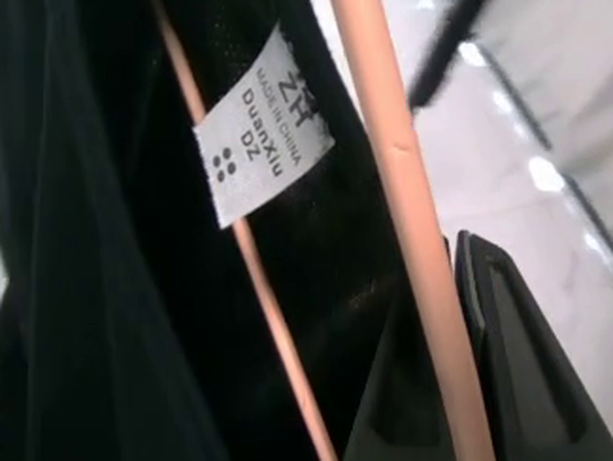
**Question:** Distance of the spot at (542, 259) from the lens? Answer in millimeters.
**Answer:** 1419 mm.

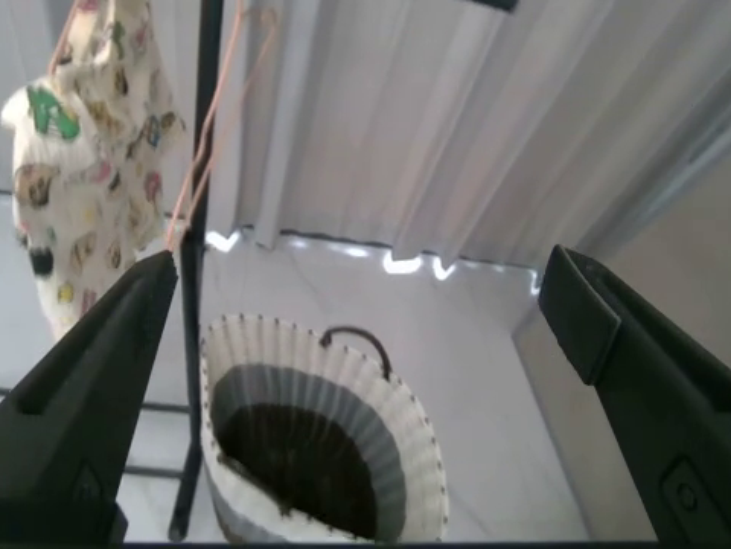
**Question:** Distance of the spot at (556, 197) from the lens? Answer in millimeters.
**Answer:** 1722 mm.

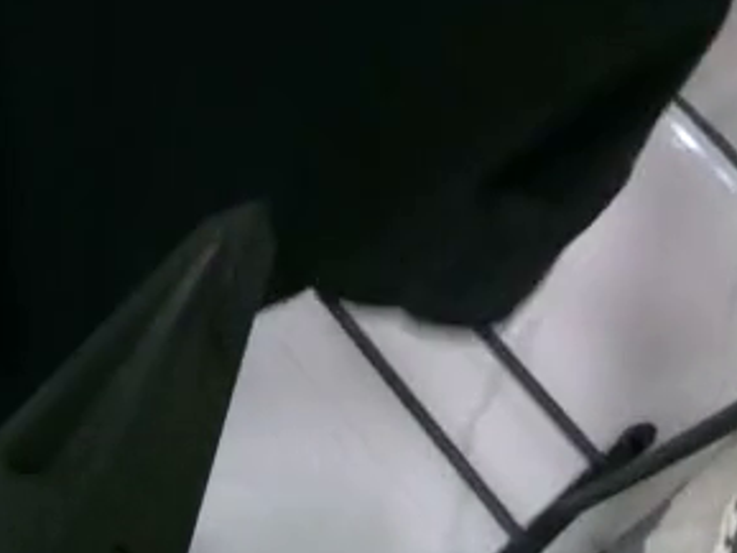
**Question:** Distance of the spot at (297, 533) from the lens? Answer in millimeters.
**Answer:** 1020 mm.

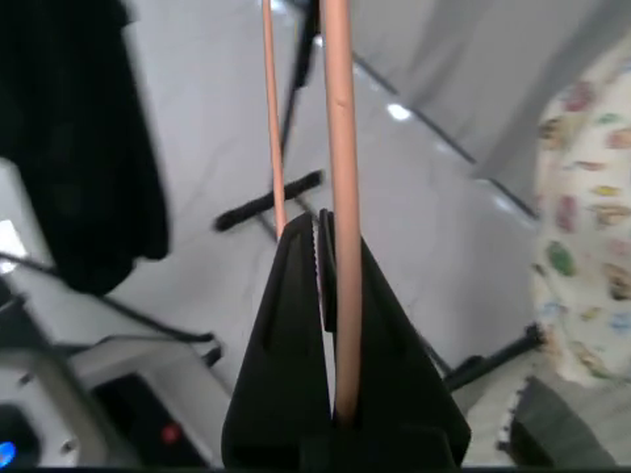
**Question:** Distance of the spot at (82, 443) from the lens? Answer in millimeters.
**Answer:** 293 mm.

